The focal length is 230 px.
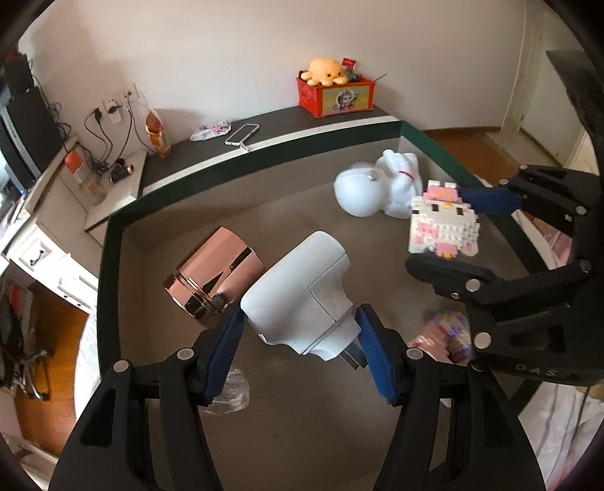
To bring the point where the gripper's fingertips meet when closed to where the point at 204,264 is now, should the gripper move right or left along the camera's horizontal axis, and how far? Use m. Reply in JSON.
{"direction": "left", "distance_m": 0.053}

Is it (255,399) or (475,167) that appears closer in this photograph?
(255,399)

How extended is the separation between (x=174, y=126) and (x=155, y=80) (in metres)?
0.260

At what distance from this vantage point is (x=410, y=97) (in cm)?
119.3

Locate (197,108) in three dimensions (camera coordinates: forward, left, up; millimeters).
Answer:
(852, 449, 638)

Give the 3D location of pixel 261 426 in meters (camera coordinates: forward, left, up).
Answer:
(0.107, 0.020, -0.105)

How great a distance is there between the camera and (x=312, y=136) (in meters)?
0.170

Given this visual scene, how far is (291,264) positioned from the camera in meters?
0.104

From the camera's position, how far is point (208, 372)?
2.61 inches

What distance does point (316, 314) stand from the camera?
0.324 feet

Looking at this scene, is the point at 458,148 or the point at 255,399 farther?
the point at 458,148

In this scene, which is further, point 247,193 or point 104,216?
point 104,216

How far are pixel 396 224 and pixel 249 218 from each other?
124 millimetres

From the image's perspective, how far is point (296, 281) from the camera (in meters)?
0.101

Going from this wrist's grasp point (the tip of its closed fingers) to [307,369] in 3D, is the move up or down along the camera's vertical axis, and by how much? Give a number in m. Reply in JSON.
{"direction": "down", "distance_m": 0.038}

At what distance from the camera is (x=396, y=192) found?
16.0cm

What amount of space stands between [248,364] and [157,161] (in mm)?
1044

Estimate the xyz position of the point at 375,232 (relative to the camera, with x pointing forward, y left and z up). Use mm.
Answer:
(179, -64, 13)

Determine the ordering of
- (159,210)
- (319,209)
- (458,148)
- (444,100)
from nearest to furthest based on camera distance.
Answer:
(159,210) < (319,209) < (444,100) < (458,148)

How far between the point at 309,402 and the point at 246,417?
1.55 inches

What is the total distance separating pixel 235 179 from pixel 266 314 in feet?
0.380

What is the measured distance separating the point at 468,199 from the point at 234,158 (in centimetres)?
16.8

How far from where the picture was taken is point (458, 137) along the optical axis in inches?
62.46

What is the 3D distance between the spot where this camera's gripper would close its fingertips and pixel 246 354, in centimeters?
4.5

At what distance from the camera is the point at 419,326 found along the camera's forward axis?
133mm

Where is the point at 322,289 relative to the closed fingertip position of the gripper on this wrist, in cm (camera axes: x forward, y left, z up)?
(-2.8, -1.2, 1.6)

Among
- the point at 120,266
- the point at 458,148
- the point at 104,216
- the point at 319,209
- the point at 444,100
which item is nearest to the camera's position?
the point at 120,266
